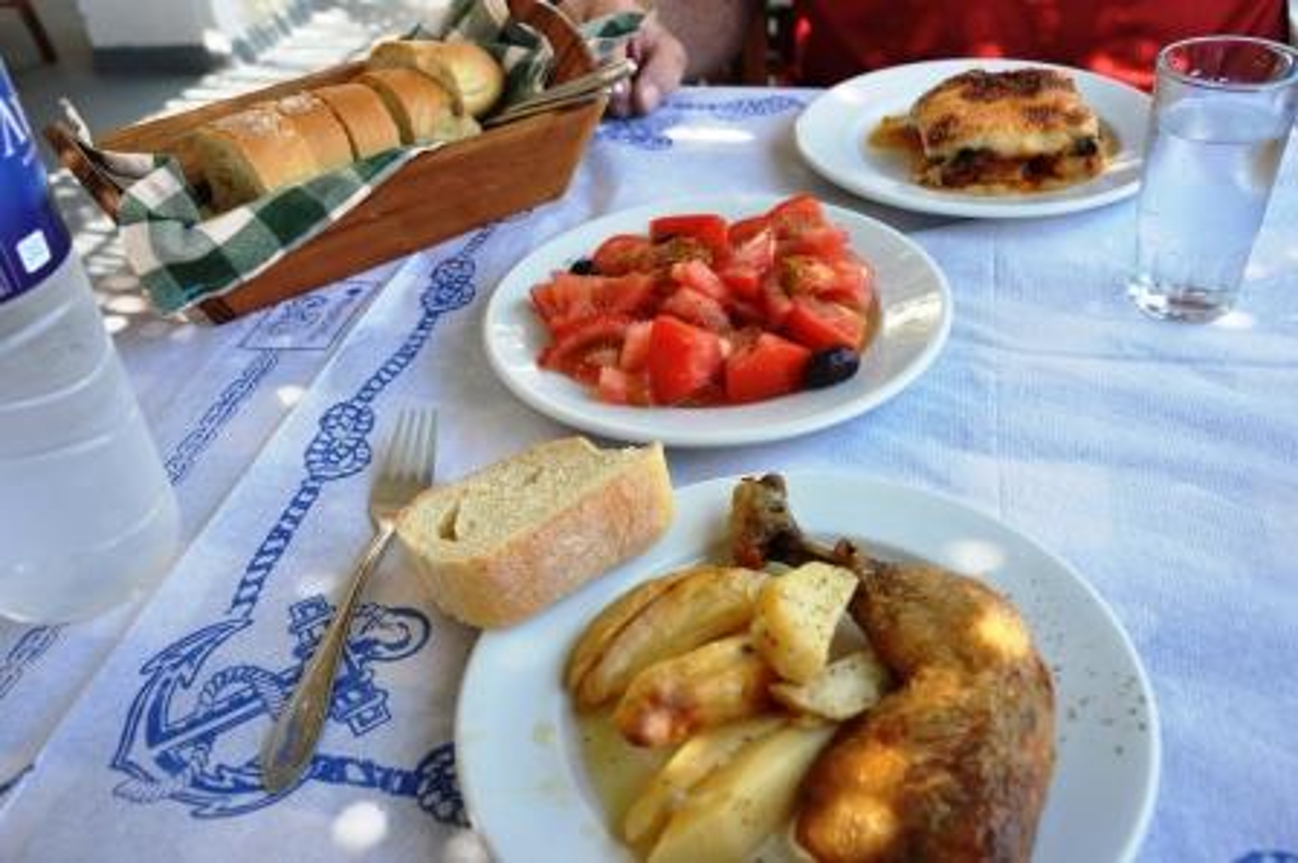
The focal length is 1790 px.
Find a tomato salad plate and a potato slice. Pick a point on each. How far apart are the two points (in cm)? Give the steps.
Tomato salad plate: at (717, 320), depth ≈ 84.2 cm
Potato slice: at (673, 626), depth ≈ 64.1 cm
Difference in the image plane ≈ 12.5 cm
Depth difference = 84.2 − 64.1 = 20.1 cm
Total distance = √(difference in the image plane² + depth difference²) = √(12.5² + 20.1²) = 23.7 cm
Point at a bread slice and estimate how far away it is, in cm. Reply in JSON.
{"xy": [534, 528], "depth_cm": 68.2}
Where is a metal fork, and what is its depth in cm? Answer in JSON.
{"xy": [328, 650], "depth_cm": 68.4}
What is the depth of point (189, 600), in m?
0.725
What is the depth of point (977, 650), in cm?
60.6
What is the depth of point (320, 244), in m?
0.936
